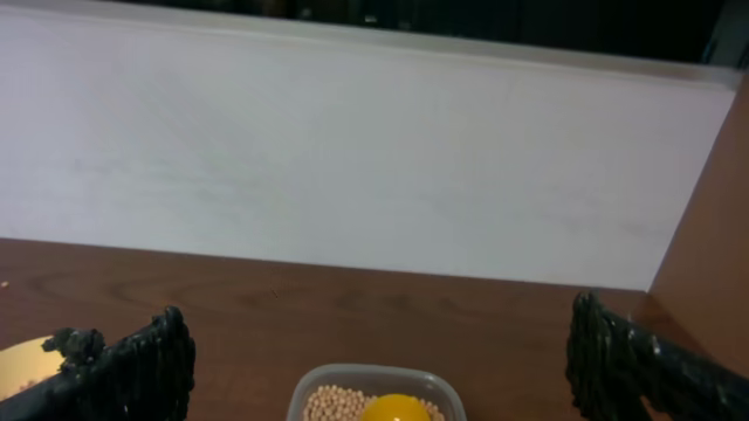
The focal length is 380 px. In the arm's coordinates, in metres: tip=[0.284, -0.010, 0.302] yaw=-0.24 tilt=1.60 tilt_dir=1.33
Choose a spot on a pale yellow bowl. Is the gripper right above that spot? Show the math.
Pale yellow bowl: at (29, 364)
Going straight down, the gripper lands: below the picture
Offset right in the picture: about -0.298 m
Offset up in the picture: about 0.191 m
Picture right, in the arm's axes = (cos(yaw), sin(yaw)) = (cos(-0.24), sin(-0.24)) = (0.971, -0.238)
Picture up, in the arm's axes = (-sin(yaw), cos(yaw)) = (0.238, 0.971)
Move = offset right * picture right + offset up * picture up = -0.298 * (0.971, -0.238) + 0.191 * (0.238, 0.971) = (-0.244, 0.256) m
Goal = tip + move = (0.284, -0.010) + (-0.244, 0.256) = (0.040, 0.246) m
Distance to move = sqrt((-0.244)^2 + 0.256^2) = 0.354 m
Lined up (within 0.02 m)? 0.354 >= 0.02, so no
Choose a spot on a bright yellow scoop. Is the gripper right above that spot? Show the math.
Bright yellow scoop: at (391, 402)
Going straight down, the gripper lands: below the picture
Offset right in the picture: about 0.040 m
Offset up in the picture: about 0.182 m
Picture right, in the arm's axes = (cos(yaw), sin(yaw)) = (cos(-0.24), sin(-0.24)) = (0.971, -0.238)
Picture up, in the arm's axes = (-sin(yaw), cos(yaw)) = (0.238, 0.971)
Move = offset right * picture right + offset up * picture up = 0.040 * (0.971, -0.238) + 0.182 * (0.238, 0.971) = (0.082, 0.167) m
Goal = tip + move = (0.284, -0.010) + (0.082, 0.167) = (0.366, 0.157) m
Distance to move = sqrt(0.082^2 + 0.167^2) = 0.186 m
Lined up (within 0.02 m)? 0.186 >= 0.02, so no
